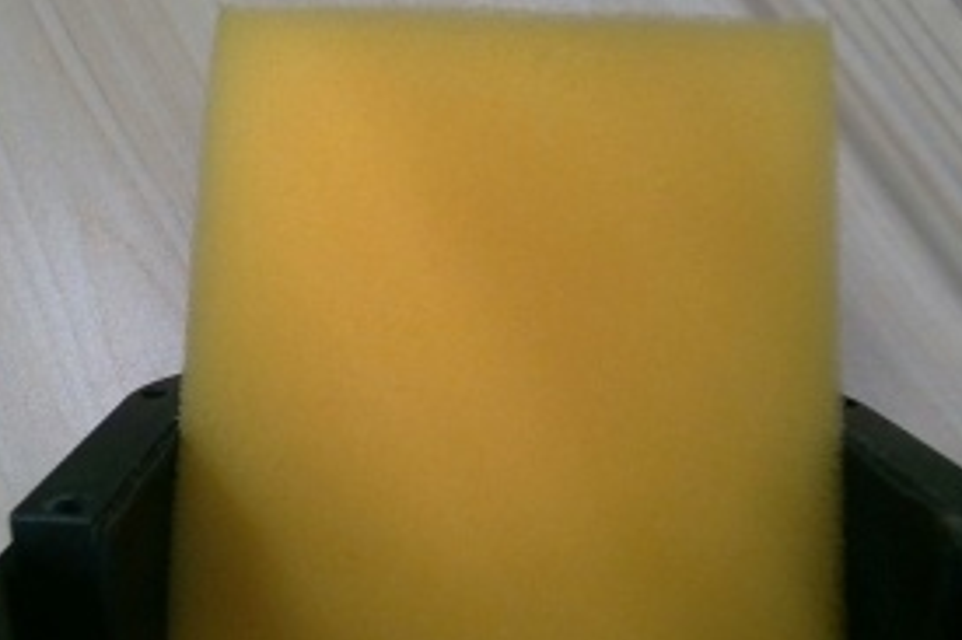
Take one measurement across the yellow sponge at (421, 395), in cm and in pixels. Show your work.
Real size ≈ 6.0 cm
Opposite edges: (187, 395), (834, 395)
Apparent size = 834 - 187 = 647 px
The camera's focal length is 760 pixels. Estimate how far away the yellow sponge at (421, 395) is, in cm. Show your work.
Depth = focal length * real size / apparent size = 760 * 6.0 / 647 = 7.0 cm
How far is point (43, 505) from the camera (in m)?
0.063
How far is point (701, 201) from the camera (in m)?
0.069
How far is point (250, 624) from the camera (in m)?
0.070
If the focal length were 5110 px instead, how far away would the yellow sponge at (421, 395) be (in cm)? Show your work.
Depth = focal length * real size / apparent size = 5110 * 6.0 / 647 = 47.4 cm
